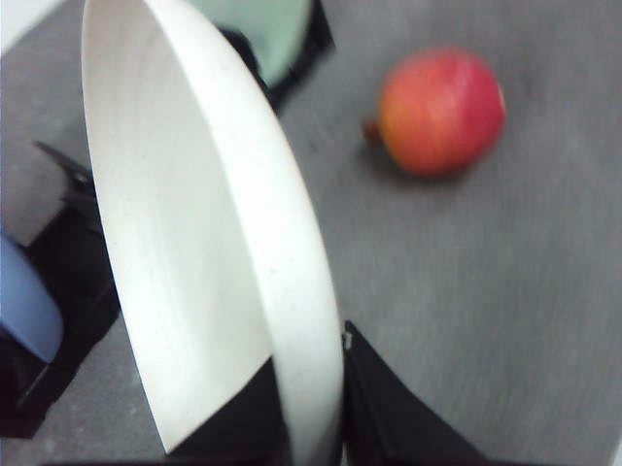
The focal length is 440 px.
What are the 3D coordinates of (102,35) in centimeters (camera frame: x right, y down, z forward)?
(-8.4, -7.5, 16.9)

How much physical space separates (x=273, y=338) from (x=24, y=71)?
651 mm

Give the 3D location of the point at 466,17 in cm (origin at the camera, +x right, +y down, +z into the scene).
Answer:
(12.0, -18.0, 37.2)

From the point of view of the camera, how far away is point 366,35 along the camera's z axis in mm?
400

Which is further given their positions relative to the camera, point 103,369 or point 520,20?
point 520,20

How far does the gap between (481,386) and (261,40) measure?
306 millimetres

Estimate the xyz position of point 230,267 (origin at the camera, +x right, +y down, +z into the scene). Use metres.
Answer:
(-0.037, 0.014, 0.175)

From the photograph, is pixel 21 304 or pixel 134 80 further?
pixel 21 304

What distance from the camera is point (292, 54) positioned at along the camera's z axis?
1.148 ft

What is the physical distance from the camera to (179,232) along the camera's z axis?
0.205 meters

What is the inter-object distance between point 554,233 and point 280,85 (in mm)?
249

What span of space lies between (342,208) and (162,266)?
0.141 m

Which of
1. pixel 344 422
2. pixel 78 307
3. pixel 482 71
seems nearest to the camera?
pixel 344 422

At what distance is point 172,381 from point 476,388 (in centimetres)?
16.2

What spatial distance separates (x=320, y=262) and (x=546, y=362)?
213mm

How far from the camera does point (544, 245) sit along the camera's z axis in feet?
0.885

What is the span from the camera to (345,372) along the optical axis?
0.100 metres

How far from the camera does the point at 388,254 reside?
295 millimetres

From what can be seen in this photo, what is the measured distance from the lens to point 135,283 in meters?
0.237

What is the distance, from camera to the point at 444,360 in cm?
25.6

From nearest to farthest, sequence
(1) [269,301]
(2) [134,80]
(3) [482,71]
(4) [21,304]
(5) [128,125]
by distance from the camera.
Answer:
1. (1) [269,301]
2. (2) [134,80]
3. (5) [128,125]
4. (4) [21,304]
5. (3) [482,71]

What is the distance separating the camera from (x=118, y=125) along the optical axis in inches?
7.99

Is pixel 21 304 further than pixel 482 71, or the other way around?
pixel 482 71
